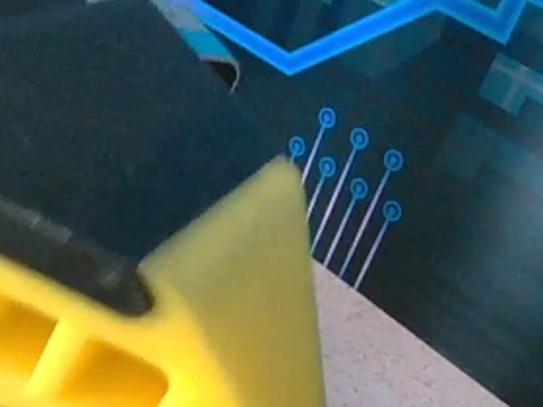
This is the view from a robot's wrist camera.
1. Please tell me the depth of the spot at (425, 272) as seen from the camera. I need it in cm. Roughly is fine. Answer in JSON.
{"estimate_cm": 64}
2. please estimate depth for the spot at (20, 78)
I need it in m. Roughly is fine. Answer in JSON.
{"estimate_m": 0.07}
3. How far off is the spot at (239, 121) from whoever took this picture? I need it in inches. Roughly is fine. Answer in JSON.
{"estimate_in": 4}
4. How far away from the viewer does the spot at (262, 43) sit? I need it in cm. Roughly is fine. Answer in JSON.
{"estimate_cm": 70}
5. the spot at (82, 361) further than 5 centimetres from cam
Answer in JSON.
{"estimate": true}
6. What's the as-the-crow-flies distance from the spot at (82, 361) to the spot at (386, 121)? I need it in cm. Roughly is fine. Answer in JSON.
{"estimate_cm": 58}
